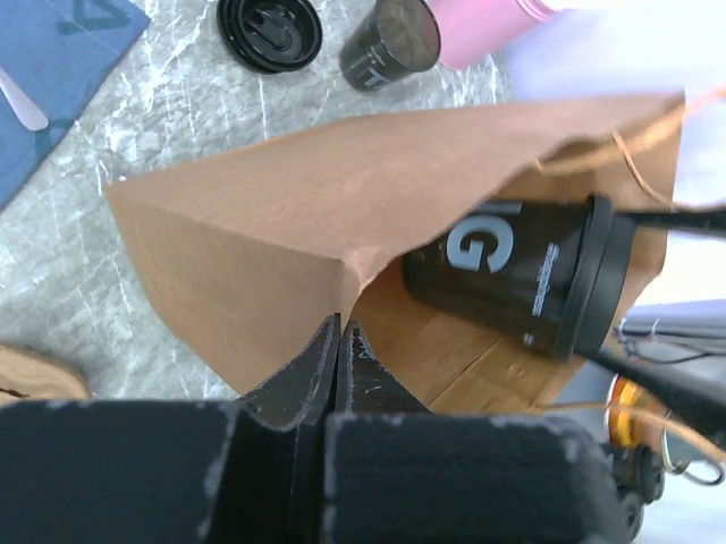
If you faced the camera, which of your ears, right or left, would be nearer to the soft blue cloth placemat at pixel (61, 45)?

right

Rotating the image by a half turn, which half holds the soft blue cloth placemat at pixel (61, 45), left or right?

right

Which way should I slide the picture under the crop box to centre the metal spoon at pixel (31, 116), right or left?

right

